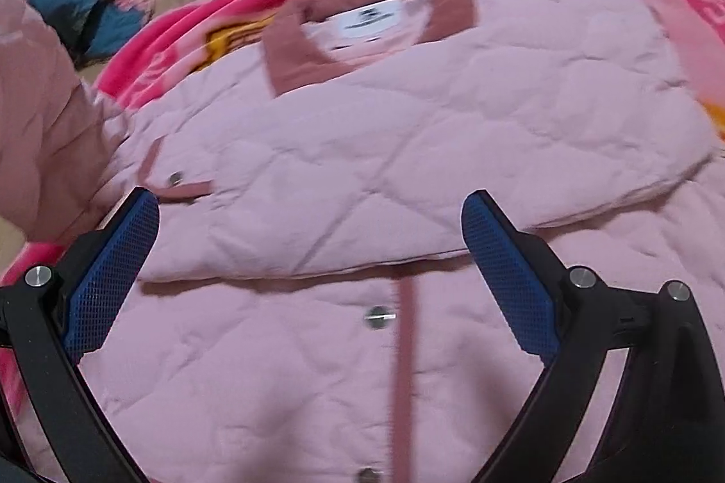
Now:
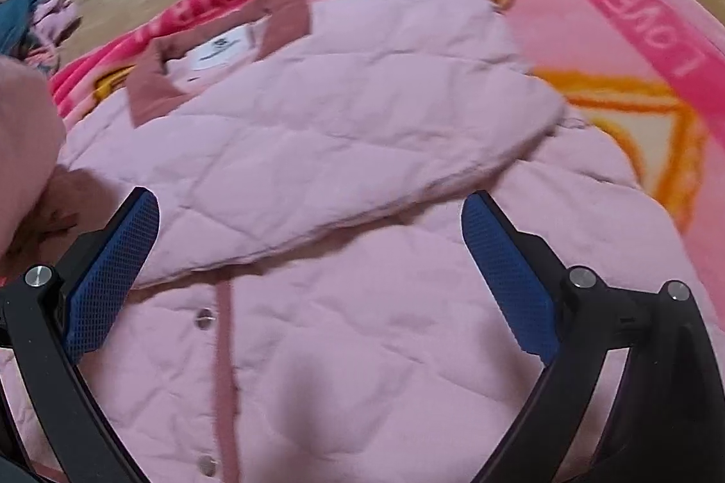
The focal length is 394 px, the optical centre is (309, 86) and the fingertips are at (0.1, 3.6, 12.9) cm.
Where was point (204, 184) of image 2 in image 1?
[396, 166]
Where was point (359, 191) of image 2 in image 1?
[569, 192]
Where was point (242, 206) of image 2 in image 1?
[448, 195]
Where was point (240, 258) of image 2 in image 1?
[441, 253]
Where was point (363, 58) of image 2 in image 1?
[556, 57]
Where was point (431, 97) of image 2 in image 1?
[625, 108]
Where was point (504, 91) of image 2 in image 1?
[684, 113]
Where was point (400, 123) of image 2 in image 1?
[600, 130]
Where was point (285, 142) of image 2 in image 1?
[488, 131]
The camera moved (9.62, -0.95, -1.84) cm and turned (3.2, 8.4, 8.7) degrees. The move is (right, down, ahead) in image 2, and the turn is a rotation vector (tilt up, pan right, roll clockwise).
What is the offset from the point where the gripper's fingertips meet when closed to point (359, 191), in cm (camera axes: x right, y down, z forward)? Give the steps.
In image 1: (569, 192)
Lens distortion: too large to triangulate
Estimated depth ~ 21.5 cm
Right of the camera ~ 2.8 cm
Down from the camera ~ 5.9 cm
From the fingertips = (right, down, depth) - fingertips = (2.8, 5.9, 21.5) - (0.1, 3.6, 12.9) = (2.7, 2.3, 8.6) cm
Between the fingers? no
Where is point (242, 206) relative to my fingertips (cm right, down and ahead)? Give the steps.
In image 1: (448, 195)
Lens distortion: too large to triangulate
Estimated depth ~ 22.9 cm
Right of the camera ~ -4.1 cm
Down from the camera ~ 7.3 cm
From the fingertips = (right, down, depth) - fingertips = (-4.1, 7.3, 22.9) - (0.1, 3.6, 12.9) = (-4.2, 3.7, 10.0) cm
Between the fingers? no
